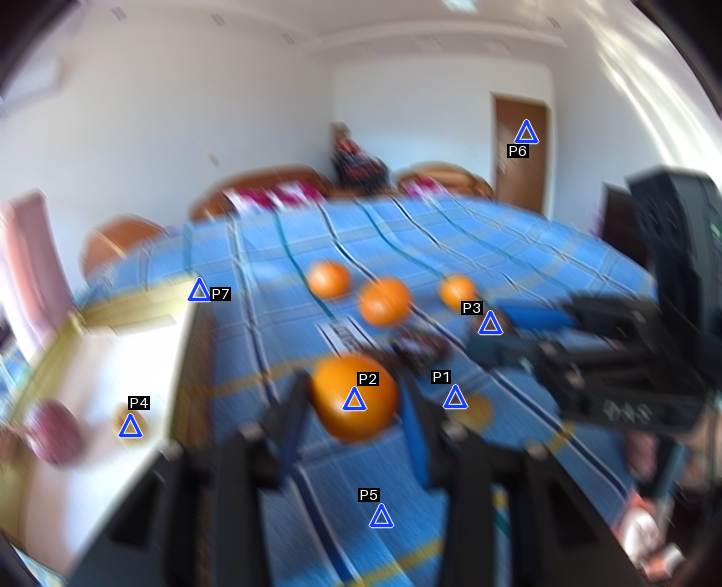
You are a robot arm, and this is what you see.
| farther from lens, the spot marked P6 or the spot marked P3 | spot marked P6 |
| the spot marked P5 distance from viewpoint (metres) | 0.107 |
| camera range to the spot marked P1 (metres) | 0.174 |
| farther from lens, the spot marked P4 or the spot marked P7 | spot marked P7 |
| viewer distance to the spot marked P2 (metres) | 0.097 |
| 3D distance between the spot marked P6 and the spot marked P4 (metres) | 4.701 |
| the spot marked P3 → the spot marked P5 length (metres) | 0.122 |
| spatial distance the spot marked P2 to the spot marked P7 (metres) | 0.195 |
